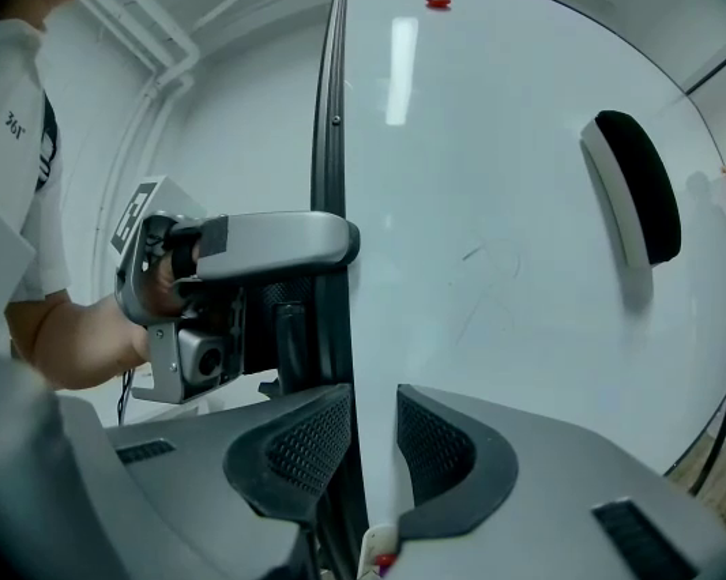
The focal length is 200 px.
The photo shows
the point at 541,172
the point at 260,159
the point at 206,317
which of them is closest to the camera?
the point at 541,172

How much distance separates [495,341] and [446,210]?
7.7 cm

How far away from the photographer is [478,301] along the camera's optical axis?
3.89 inches

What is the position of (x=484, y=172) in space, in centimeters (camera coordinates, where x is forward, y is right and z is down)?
(9.8, 7.1, -6.9)

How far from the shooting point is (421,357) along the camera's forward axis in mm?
104

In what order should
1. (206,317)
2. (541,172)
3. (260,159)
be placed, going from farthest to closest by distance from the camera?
1. (260,159)
2. (206,317)
3. (541,172)

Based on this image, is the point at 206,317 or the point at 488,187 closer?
the point at 488,187

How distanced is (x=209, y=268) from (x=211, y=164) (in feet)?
4.65

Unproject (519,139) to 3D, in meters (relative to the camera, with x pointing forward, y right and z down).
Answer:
(0.092, 0.100, -0.097)

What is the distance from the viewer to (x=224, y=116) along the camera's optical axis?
988mm

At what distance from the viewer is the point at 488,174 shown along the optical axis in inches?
3.84

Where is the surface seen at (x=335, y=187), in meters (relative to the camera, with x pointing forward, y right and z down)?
(0.115, -0.017, -0.061)

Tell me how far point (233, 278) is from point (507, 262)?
0.15 m

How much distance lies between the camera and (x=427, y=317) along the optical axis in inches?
4.12

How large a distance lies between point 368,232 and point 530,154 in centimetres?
11.7

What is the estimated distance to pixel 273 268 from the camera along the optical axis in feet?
0.31

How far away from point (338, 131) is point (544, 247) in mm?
148

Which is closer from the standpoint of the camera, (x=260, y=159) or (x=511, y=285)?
(x=511, y=285)

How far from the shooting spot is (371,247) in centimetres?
11.1

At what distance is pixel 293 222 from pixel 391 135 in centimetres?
8.4

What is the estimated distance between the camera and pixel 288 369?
118 millimetres

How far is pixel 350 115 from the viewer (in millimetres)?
115

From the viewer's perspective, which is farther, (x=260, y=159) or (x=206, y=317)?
(x=260, y=159)
